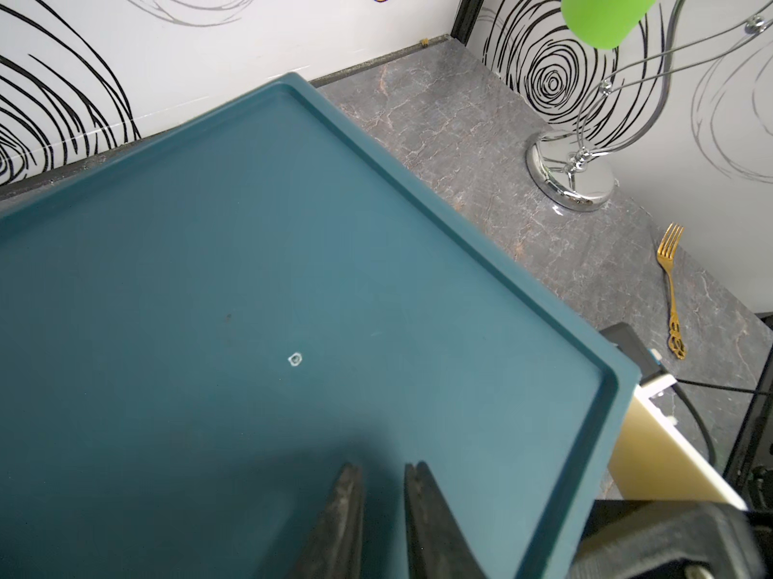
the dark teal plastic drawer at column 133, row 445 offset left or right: left by 73 mm
